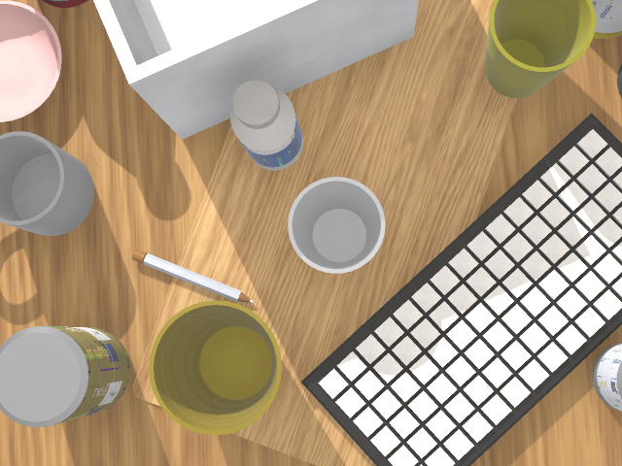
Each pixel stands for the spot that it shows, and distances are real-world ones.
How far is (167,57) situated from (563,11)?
0.927 ft

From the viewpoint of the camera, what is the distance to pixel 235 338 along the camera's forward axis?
74.1 cm

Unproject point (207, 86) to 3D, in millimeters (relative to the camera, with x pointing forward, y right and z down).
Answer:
(665, -71, -101)

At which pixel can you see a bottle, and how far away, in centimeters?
(266, 125), 63.7 centimeters

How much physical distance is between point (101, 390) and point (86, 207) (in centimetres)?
15.6

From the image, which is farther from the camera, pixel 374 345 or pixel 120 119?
pixel 120 119

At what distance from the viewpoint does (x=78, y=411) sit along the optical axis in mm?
642

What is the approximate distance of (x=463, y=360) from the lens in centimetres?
71.7

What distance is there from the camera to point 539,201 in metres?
0.726

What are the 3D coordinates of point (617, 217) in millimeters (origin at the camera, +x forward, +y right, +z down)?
(721, 229, -11)

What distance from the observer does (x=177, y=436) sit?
743 mm

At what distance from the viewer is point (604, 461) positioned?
722 millimetres

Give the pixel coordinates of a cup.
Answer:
[336, 224]

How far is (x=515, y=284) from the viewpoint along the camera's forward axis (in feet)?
2.363

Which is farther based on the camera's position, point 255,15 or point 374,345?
point 374,345

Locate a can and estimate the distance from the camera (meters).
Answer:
(60,374), 0.630 meters

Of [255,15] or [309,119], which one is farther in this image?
[309,119]

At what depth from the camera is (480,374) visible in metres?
0.718

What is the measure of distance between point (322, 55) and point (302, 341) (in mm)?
217

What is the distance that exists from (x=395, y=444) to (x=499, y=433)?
77mm
